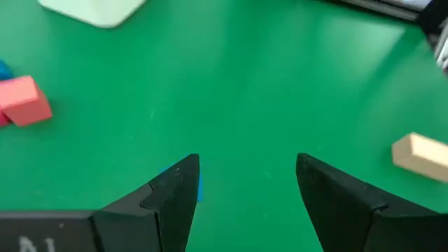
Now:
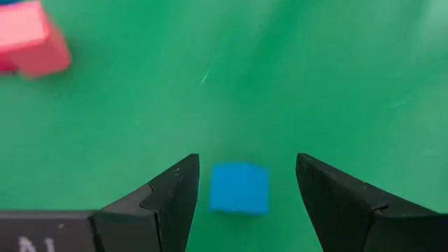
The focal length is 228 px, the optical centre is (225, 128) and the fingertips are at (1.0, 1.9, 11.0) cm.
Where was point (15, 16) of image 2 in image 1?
[11, 87]
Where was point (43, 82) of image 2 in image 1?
[31, 129]
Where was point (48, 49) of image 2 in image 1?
[38, 104]
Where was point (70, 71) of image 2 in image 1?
[51, 120]
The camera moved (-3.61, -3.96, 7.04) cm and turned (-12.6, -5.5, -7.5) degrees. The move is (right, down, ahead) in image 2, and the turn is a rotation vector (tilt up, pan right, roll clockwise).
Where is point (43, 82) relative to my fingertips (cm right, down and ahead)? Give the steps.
Match in image 1: (31, 129)
Lens distortion: small
Without the rotation = (31, 129) rotated by (12.6, 5.5, 7.5) degrees = (65, 57)
Shift in y = 57 - 82 = -25 px
Pixels from centre = 57 - 128 = -71 px
Depth = (focal length * move down - pixels from centre * move ahead) / shift = (228 * (-3.96) - (-71) * 7.04) / (-25) = (-902.88 - (-499.84)) / (-25) = -403.04 / (-25) = 16.1 cm
Right of the camera ~ -13.1 cm
Down from the camera ~ -3.3 cm
From the fingertips = (right, down, depth) - fingertips = (-13.1, -3.3, 16.1) - (1.0, 1.9, 11.0) = (-14.1, -5.2, 5.1) cm
Is that point where the fingertips would close? no
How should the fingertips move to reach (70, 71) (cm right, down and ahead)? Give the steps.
Match in image 1: (51, 120)
Lens distortion: small
Without the rotation = (51, 120) rotated by (12.6, 5.5, 7.5) degrees = (83, 50)
Shift in y = 50 - 71 = -21 px
Pixels from centre = 50 - 128 = -78 px
Depth = (focal length * move down - pixels from centre * move ahead) / shift = (228 * (-3.96) - (-78) * 7.04) / (-21) = (-902.88 - (-549.12)) / (-21) = -353.76 / (-21) = 16.8 cm
Right of the camera ~ -11.6 cm
Down from the camera ~ -4.3 cm
From the fingertips = (right, down, depth) - fingertips = (-11.6, -4.3, 16.8) - (1.0, 1.9, 11.0) = (-12.6, -6.2, 5.8) cm
Is that point where the fingertips would close? no
